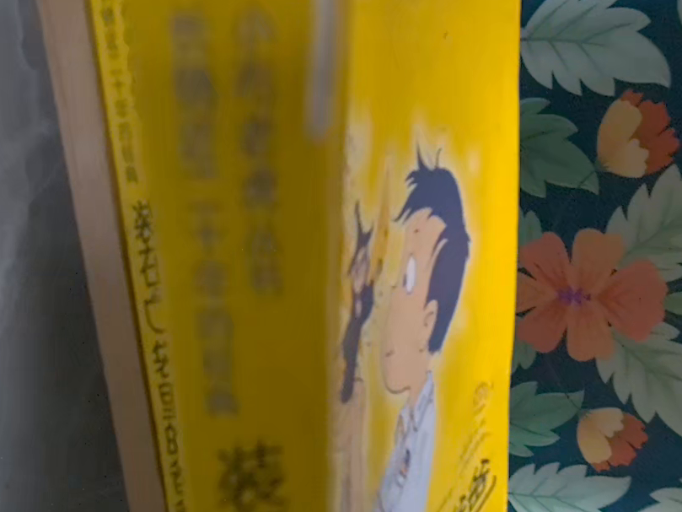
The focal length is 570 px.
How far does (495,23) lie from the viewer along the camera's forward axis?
157mm

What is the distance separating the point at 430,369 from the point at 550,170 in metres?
0.225

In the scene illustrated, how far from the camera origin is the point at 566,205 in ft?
1.088

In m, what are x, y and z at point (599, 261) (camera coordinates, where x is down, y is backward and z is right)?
(0.005, -0.331, 0.137)

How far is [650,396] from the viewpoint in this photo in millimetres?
333

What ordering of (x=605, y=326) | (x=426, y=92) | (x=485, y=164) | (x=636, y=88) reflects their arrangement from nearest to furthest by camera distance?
(x=426, y=92) < (x=485, y=164) < (x=636, y=88) < (x=605, y=326)

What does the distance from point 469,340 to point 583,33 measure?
21.6 centimetres

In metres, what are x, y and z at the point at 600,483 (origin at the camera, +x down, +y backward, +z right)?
(0.129, -0.352, 0.152)

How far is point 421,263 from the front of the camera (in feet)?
0.414

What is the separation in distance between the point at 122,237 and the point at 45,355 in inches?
1.86

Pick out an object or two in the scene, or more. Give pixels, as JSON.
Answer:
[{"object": "yellow book", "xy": [235, 283]}]

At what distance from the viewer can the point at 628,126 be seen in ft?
1.030

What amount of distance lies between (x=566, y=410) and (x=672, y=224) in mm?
112

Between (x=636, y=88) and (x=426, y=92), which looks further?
(x=636, y=88)

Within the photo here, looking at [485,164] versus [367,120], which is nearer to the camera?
[367,120]

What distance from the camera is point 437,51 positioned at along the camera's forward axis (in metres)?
0.127

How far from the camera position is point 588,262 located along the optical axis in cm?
33.3

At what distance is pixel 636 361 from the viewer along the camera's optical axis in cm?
33.3
